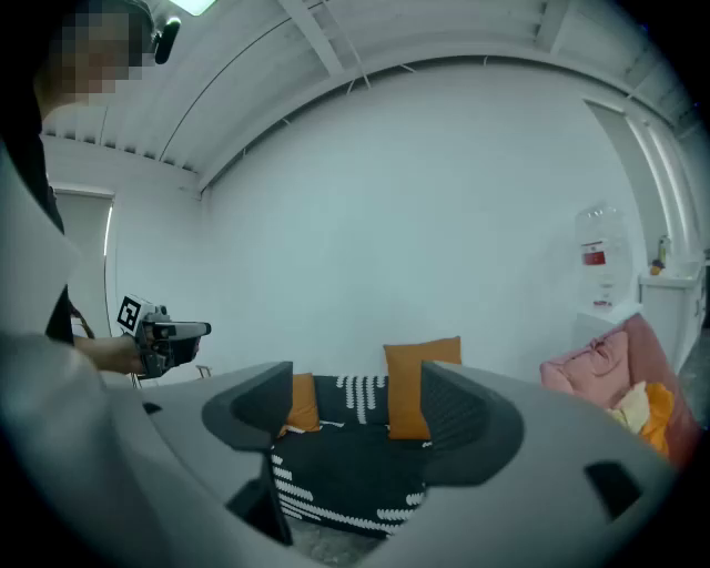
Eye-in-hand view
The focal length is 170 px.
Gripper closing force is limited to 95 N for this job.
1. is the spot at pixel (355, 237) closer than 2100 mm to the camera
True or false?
true
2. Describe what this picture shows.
A gripper with open jaws points toward a black and white patterned seat with orange pillows in a white-walled room, with a person holding another device on the left and a pink seat on the right.
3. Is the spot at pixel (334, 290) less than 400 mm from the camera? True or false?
false
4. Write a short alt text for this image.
Wide-angle gripper view of a white room with a dark patterned seat and orange pillows.
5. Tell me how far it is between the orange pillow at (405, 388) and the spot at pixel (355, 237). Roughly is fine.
Best guess: 832 mm.
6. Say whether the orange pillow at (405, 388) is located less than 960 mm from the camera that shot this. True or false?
true
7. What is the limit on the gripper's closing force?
The closing force is limited to 95 N.
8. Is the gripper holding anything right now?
No, nothing
